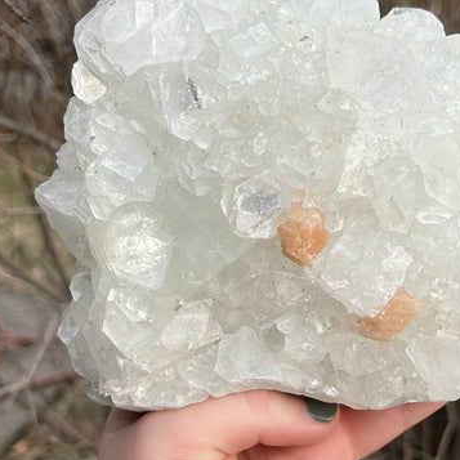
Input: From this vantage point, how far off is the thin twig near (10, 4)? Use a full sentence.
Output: The thin twig near (10, 4) is at a depth of 441 millimetres.
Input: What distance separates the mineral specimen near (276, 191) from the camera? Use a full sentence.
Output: The distance between the lens and the mineral specimen near (276, 191) is 322 millimetres.
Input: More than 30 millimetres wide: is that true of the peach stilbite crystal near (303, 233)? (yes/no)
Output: no
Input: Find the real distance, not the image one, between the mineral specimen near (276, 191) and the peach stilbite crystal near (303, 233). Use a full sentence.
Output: A straight line from the mineral specimen near (276, 191) to the peach stilbite crystal near (303, 233) would be 16 millimetres long.
